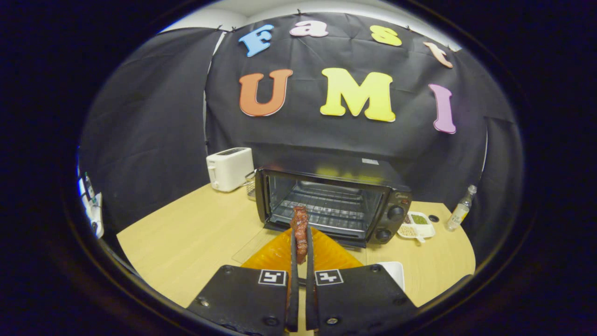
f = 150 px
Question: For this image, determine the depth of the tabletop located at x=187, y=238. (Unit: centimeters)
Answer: It's 27.7 cm away.

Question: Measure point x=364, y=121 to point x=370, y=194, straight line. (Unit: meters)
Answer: I get 0.409 m.

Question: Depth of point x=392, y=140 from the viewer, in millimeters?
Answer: Somewhere near 586 mm.

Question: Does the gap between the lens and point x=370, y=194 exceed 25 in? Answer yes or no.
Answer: No

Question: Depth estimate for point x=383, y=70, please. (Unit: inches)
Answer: That's 19.4 in.

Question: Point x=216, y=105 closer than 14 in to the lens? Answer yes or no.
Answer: No

